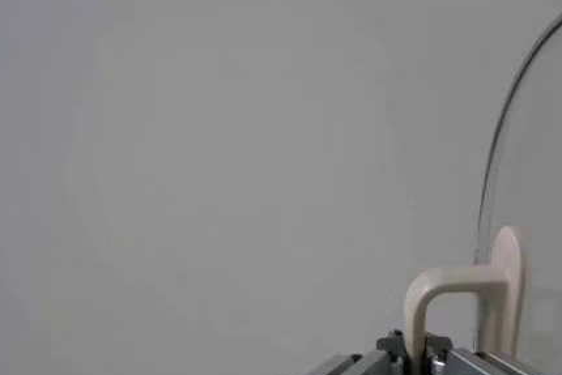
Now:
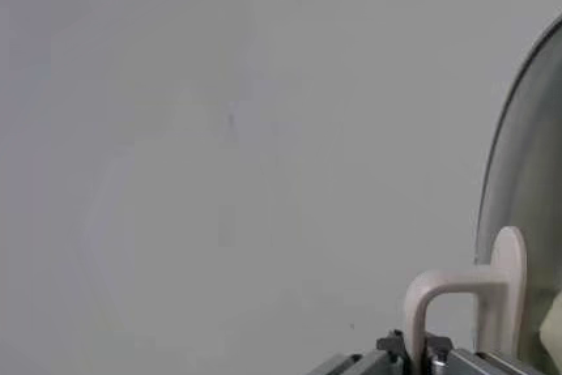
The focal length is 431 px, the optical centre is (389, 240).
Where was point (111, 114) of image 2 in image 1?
out of view
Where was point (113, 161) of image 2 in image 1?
out of view
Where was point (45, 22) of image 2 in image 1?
out of view
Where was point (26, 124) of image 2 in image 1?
out of view
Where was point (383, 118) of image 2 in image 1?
out of view
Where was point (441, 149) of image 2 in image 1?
out of view
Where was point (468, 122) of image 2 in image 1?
out of view
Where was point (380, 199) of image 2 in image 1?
out of view
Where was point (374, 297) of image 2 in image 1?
[502, 23]
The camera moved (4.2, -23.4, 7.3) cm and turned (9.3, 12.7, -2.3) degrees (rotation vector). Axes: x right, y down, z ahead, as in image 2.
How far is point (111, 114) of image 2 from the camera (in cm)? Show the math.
Same point in image 1: out of view, so can't triangulate
Depth: about 47.2 cm
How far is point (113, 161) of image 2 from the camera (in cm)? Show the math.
Same point in image 1: out of view, so can't triangulate
Depth: about 47.3 cm
